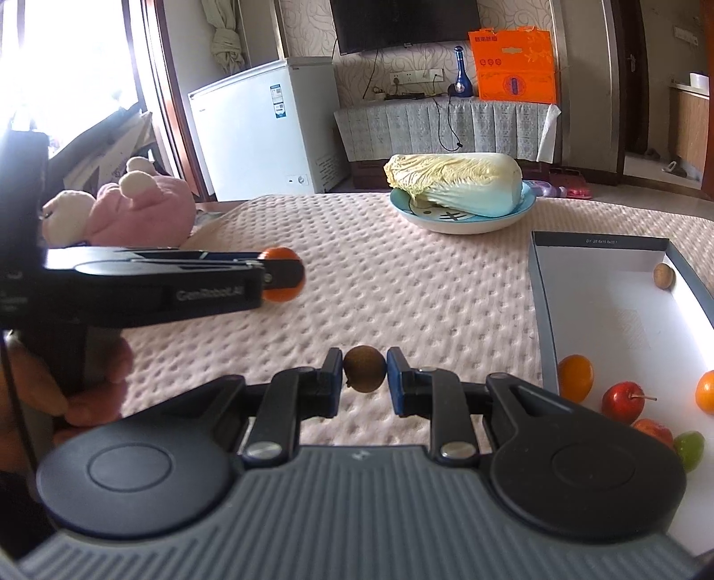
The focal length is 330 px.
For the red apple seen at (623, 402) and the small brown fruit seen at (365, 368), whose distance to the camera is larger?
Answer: My answer is the red apple.
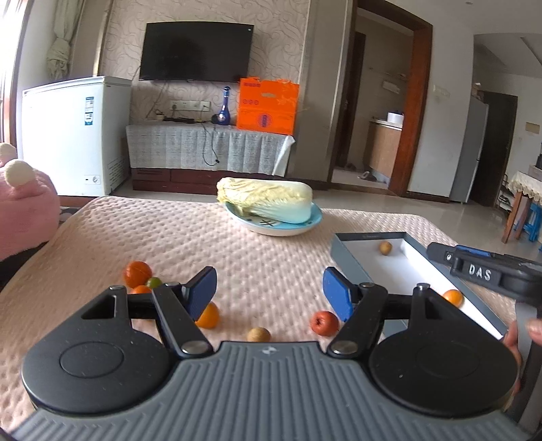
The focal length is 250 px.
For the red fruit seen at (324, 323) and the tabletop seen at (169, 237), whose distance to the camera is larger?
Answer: My answer is the tabletop.
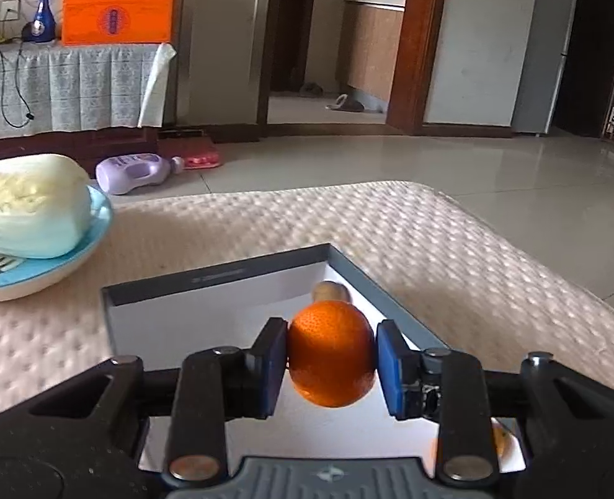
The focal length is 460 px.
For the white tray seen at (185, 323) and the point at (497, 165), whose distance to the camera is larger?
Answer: My answer is the point at (497, 165).
